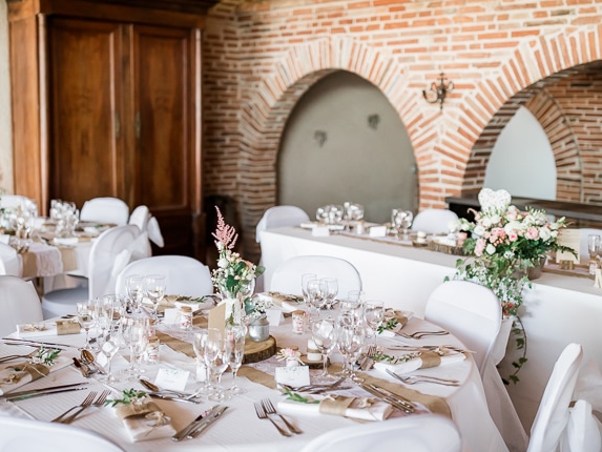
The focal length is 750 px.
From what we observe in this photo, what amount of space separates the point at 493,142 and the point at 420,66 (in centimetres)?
96

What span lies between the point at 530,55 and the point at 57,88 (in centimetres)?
418

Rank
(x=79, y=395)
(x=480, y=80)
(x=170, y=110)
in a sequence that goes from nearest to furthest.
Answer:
(x=79, y=395), (x=480, y=80), (x=170, y=110)

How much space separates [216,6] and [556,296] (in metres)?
5.72

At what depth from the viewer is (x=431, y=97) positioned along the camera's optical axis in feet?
22.1

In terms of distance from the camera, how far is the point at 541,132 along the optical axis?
981 centimetres

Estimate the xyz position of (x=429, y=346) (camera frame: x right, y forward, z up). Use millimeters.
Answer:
(528, 3073, -495)

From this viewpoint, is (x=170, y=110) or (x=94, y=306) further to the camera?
(x=170, y=110)

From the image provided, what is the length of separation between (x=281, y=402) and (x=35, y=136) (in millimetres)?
5176

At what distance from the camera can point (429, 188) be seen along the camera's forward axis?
694 cm

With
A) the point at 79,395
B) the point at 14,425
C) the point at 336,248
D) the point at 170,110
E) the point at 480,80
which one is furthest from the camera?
the point at 170,110

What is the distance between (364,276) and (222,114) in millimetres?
4121

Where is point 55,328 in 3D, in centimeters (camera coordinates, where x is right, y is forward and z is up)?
(-106, 328, -44)

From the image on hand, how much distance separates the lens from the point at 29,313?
359cm

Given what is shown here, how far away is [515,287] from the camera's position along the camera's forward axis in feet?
13.2

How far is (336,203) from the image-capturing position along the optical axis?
9.63 meters

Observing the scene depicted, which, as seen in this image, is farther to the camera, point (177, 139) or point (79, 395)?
point (177, 139)

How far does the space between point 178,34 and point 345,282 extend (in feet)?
14.6

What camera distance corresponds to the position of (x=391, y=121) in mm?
9467

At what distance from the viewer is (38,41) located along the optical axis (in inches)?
264

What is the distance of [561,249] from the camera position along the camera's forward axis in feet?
13.7

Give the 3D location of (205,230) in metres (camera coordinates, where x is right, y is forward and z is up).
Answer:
(-1.05, 8.24, -0.05)

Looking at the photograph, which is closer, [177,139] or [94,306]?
[94,306]
